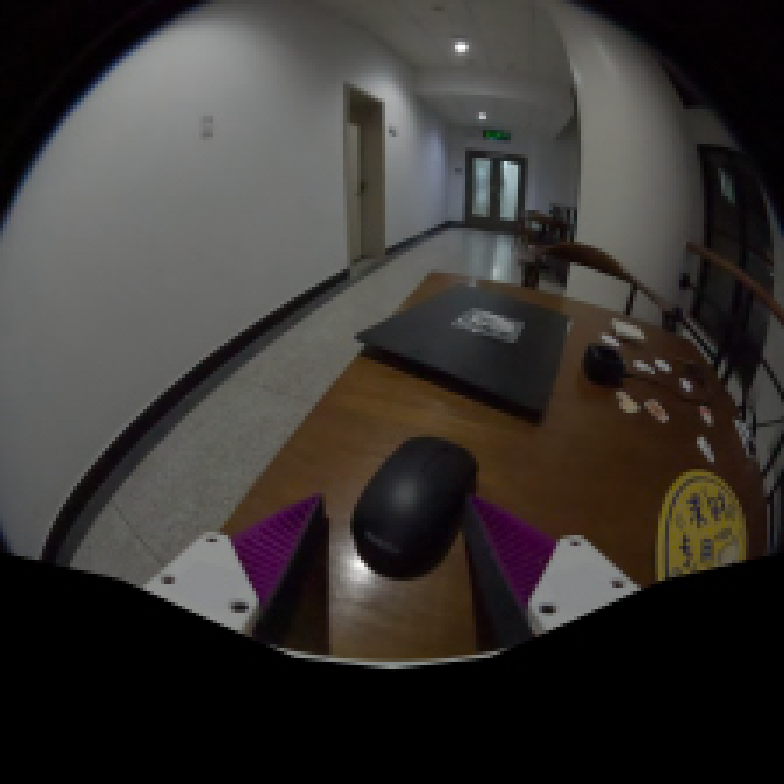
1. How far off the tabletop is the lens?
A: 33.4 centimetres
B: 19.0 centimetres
B
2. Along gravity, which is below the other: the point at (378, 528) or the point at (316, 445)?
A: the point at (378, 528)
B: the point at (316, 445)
B
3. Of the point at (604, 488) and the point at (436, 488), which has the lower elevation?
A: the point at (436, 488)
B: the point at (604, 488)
B
